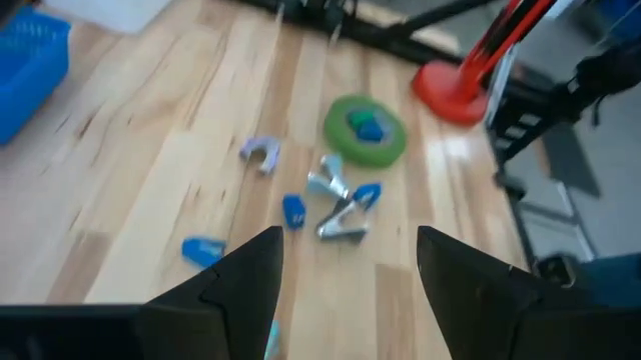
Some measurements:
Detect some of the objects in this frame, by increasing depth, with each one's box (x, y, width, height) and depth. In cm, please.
blue plastic piece: [181, 236, 45, 32]; 30.0 cm
blue plastic piece: [282, 194, 24, 36]; 35.3 cm
blue plastic basket: [0, 7, 70, 138]; 36.9 cm
silver metal bracket: [306, 155, 44, 45]; 39.7 cm
purple U-shaped piece: [240, 136, 40, 39]; 40.1 cm
blue plastic piece: [353, 183, 29, 28]; 40.4 cm
green round dish: [324, 95, 83, 73]; 44.3 cm
blue plastic piece: [356, 119, 29, 24]; 46.5 cm
red stand: [412, 0, 144, 127]; 58.7 cm

